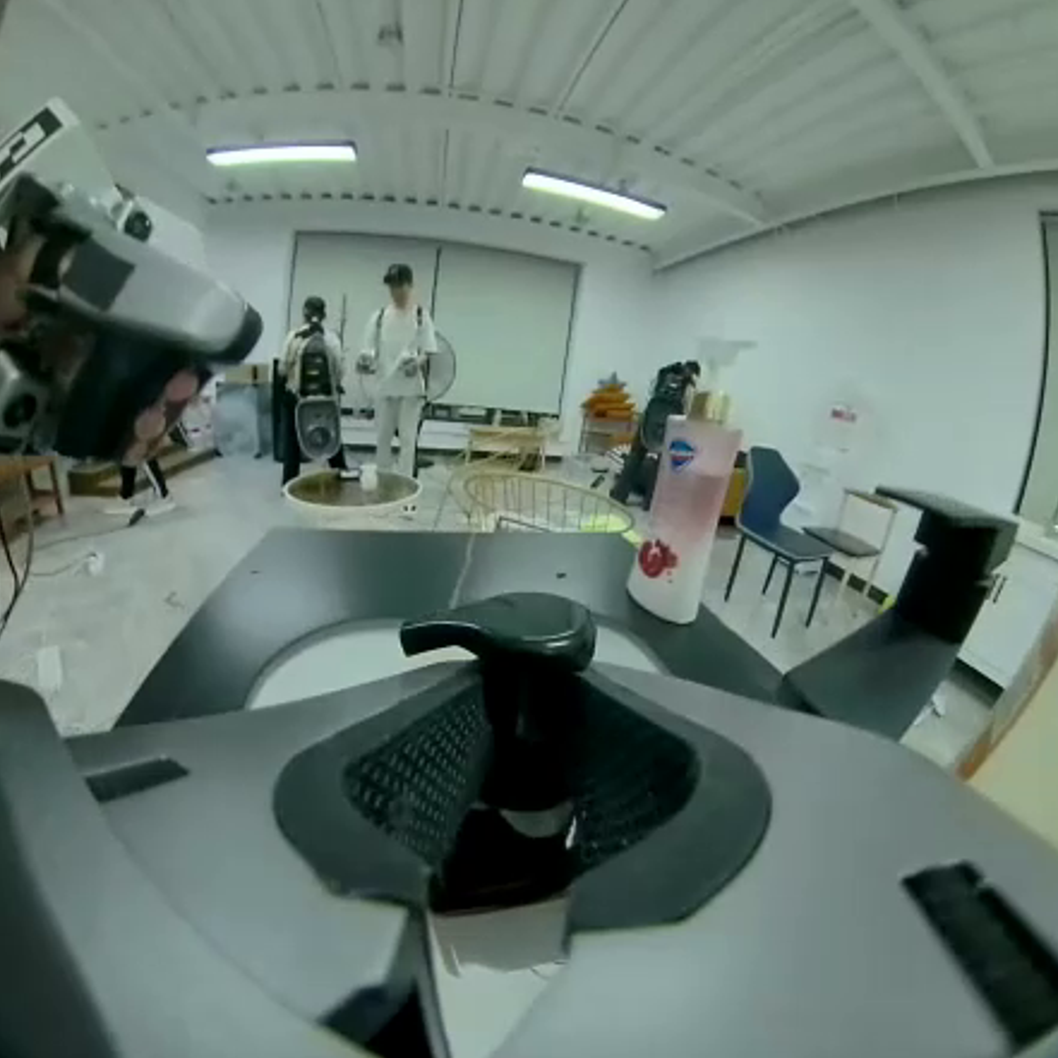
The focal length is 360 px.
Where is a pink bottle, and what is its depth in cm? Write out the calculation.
Location: (689, 512)
Opposite edges: (653, 496), (718, 513)
Apparent span = √((718 − 653)² + (513 − 496)²) = 67 px
Physical span ≈ 6.1 cm
Distance = focal length × physical span ÷ apparent span = 360 × 6.1 ÷ 67 = 32.8 cm
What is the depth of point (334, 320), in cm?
382.5
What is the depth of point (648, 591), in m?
0.339
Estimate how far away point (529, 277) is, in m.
4.184
